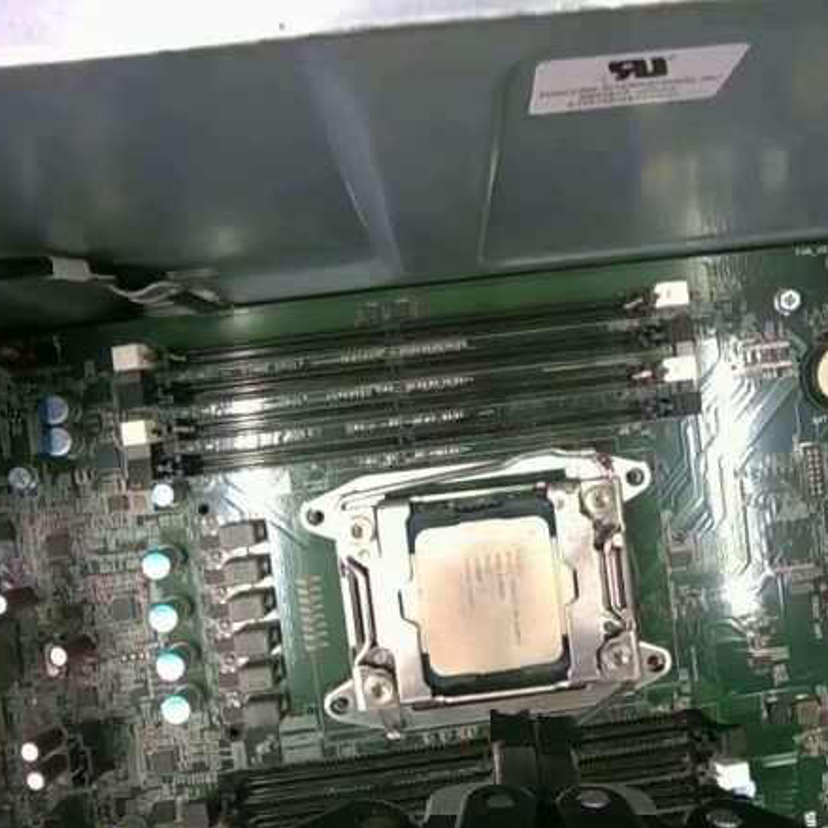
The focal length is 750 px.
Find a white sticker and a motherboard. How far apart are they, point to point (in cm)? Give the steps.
White sticker: pixel (685, 74), depth ≈ 11.1 cm
Motherboard: pixel (232, 566), depth ≈ 21.4 cm
Difference in the image plane ≈ 13.6 cm
Depth difference = 21.4 - 11.1 = 10.3 cm
Total distance = √(difference in the image plane² + depth difference²) = √(13.6² + 10.3²) = 17.1 cm
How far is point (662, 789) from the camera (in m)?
0.224
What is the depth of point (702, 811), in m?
0.113
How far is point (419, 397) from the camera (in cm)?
22.1
